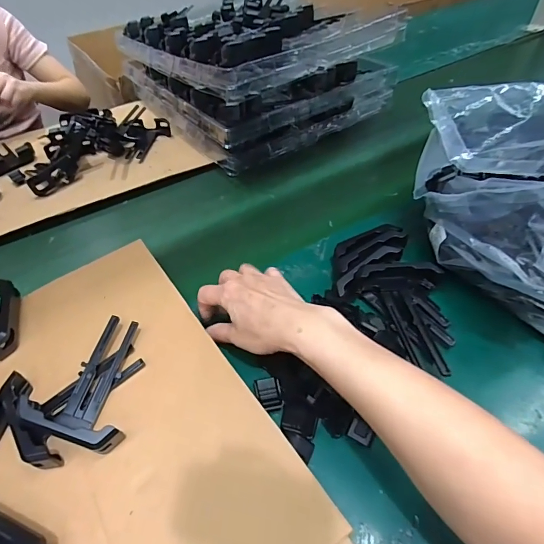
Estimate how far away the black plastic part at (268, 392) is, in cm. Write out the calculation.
Endpoints: (265, 378), (271, 412)
Real span ~ 3.3 cm
Apparent span = sqrt((271 - 265)**2 + (412 - 378)**2) = 35 px
Focal length ~ 380 px
Depth = focal length * real span / apparent span = 380 * 3.3 / 35 = 35.8 cm
